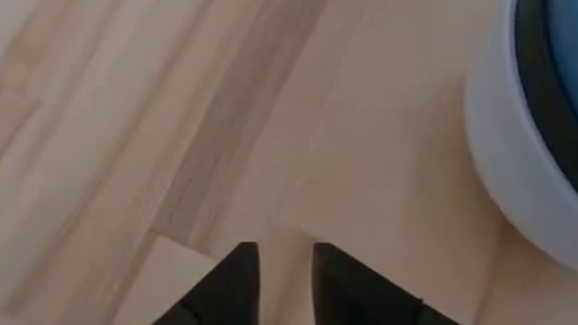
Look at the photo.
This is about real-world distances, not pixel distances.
<question>Estimate the distance that separates pixel (166, 2) and pixel (354, 76).</question>
<answer>Best guess: 9.7 centimetres.</answer>
<question>Judging from the image, how far is pixel (6, 153) from pixel (568, 306)?</question>
<answer>It's about 25.1 centimetres.</answer>
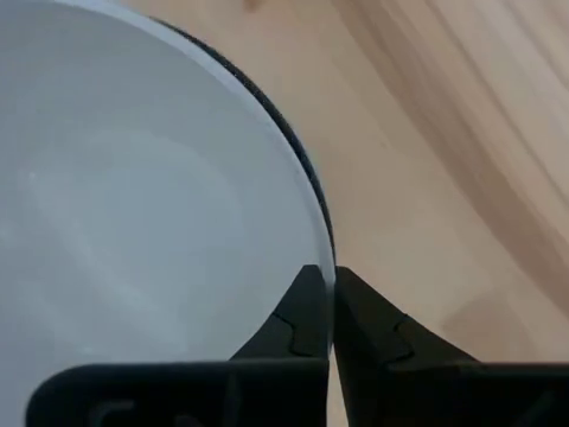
<question>Estimate the distance that separates pixel (142, 202) and pixel (39, 247).</question>
<answer>Best guess: 4.2 centimetres.</answer>
<question>Judging from the image, how far is pixel (241, 170) from pixel (549, 102)?</question>
<answer>It's about 22.8 centimetres.</answer>
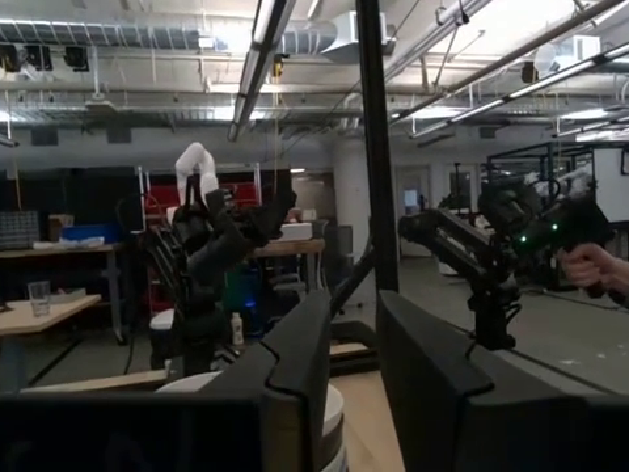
<question>Estimate the distance that separates pixel (489, 424) and pixel (300, 320).</question>
<answer>Best guess: 4.3 centimetres.</answer>
<question>Judging from the image, how far is pixel (585, 354) from pixel (596, 135)?</question>
<answer>It's about 336.4 centimetres.</answer>
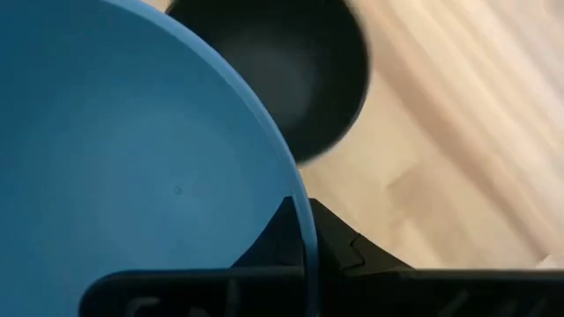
<question>Estimate the distance that separates pixel (408, 44) and pixel (495, 232).</question>
<answer>Best guess: 21.2 centimetres.</answer>
<question>Judging from the image, how far is pixel (395, 206) from pixel (29, 77)?</question>
<answer>It's about 28.5 centimetres.</answer>
